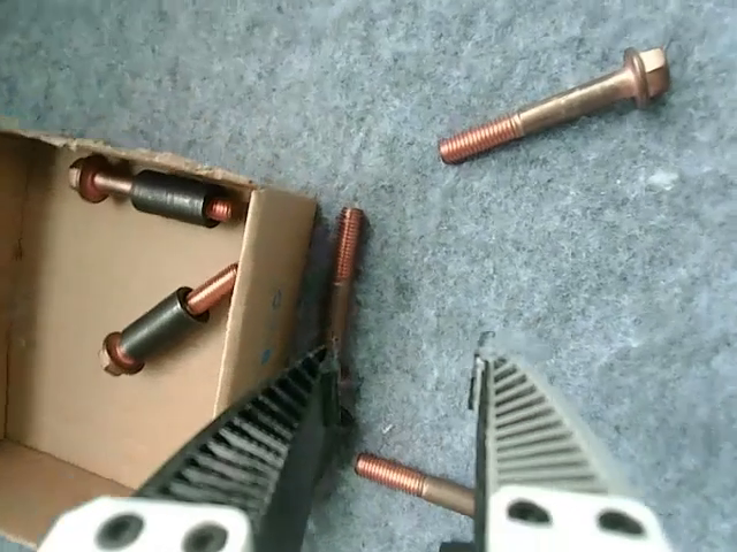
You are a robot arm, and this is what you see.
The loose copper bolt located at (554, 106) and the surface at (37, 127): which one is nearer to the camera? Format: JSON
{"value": "loose copper bolt located at (554, 106)"}

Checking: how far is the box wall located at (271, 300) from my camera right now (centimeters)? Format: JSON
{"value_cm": 18.4}

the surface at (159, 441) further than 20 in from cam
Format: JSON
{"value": false}

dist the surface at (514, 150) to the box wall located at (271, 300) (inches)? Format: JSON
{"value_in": 4.0}

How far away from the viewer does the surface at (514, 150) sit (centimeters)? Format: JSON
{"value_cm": 18.6}

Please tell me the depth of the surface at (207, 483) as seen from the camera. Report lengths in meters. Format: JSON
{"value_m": 0.084}

